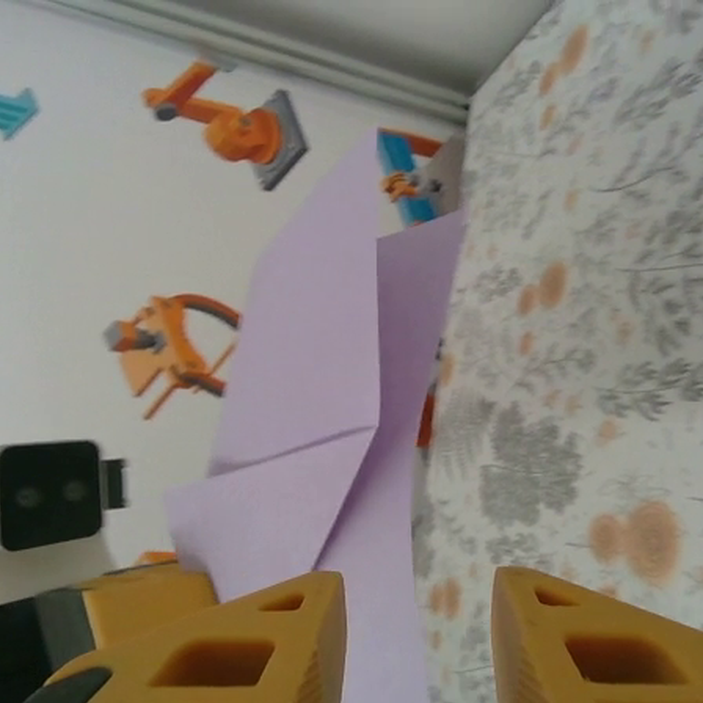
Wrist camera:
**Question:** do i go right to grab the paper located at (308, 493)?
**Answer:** nope

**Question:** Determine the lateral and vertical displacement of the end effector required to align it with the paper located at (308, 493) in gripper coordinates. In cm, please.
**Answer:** left 3.1, down 3.5

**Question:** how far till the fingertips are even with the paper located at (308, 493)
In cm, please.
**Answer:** 7.3

